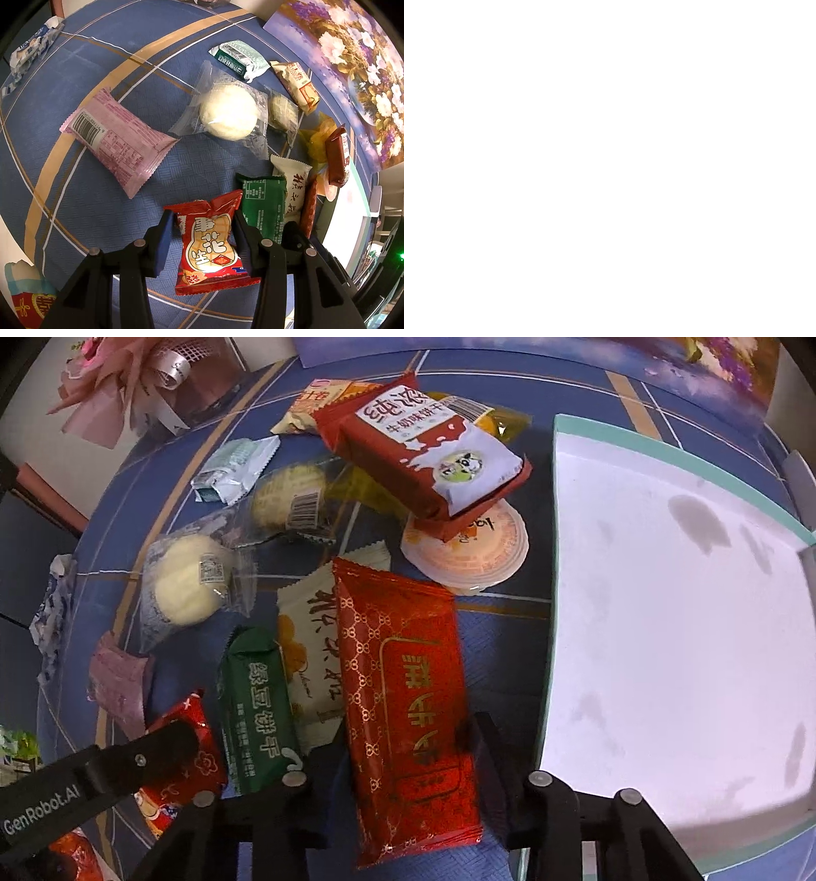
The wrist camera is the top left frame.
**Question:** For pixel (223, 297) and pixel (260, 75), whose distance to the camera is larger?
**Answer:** I'd go with pixel (260, 75).

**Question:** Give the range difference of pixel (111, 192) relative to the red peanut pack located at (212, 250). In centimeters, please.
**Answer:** The gap is 3.5 cm.

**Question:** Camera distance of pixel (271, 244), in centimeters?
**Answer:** 7.2 cm from the camera.

